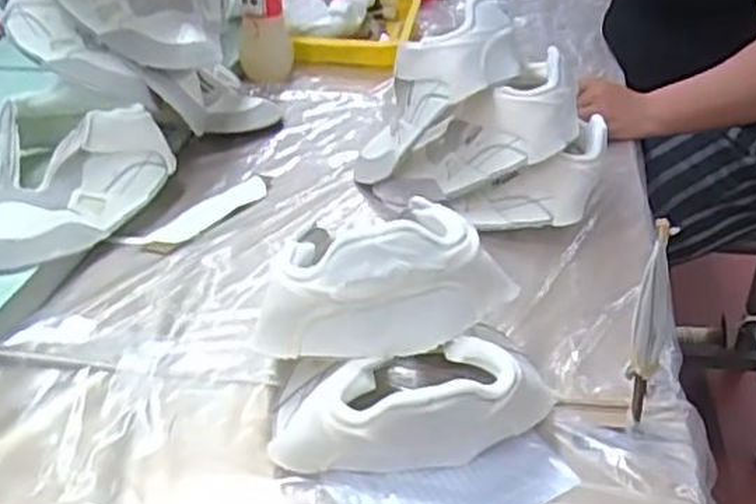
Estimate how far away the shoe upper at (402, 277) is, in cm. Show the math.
Endpoints: (253, 342), (504, 272)
Actual size ≈ 18.4 cm
Size in the image = √((504 - 253)² + (342 - 272)²) = 261 px
Focal length ≈ 830 px
Distance from the camera = focal length · actual size / size in the image = 830 · 18.4 / 261 = 58.5 cm
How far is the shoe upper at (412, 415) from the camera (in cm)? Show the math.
Endpoints: (266, 444), (553, 395)
Actual size ≈ 19.6 cm
Size in the image = √((553 - 266)² + (444 - 395)²) = 291 px
Distance from the camera = focal length · actual size / size in the image = 830 · 19.6 / 291 = 55.9 cm
